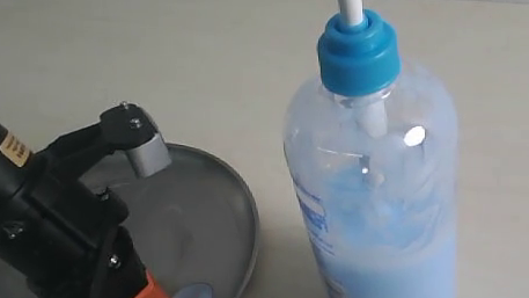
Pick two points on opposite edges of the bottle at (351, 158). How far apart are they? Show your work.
Physical size: about 8.2 cm
Endpoints: (286, 158), (456, 158)
Size in the image = 456 - 286 = 170 px
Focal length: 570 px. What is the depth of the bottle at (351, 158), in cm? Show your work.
Distance = focal length * physical size / size in the image = 570 * 8.2 / 170 = 27.5 cm
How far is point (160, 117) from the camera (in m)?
0.582
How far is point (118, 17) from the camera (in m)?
0.718
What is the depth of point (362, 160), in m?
0.254
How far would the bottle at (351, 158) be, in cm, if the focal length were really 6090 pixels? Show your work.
Distance = focal length * physical size / size in the image = 6090 * 8.2 / 170 = 293.8 cm
